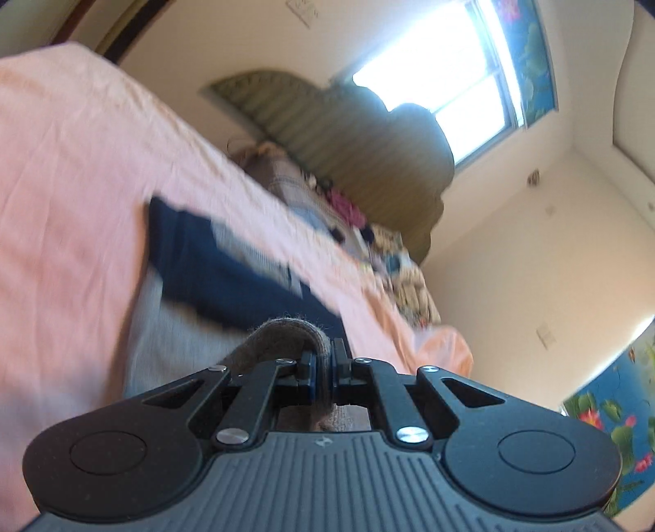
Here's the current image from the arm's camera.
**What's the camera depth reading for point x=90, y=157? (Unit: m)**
0.274

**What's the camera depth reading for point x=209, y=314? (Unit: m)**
0.313

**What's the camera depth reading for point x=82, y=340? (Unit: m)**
0.176

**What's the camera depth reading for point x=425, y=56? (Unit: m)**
1.252

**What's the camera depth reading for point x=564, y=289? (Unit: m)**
1.843

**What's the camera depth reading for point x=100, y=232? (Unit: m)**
0.246

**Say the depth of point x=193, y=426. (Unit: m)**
0.062

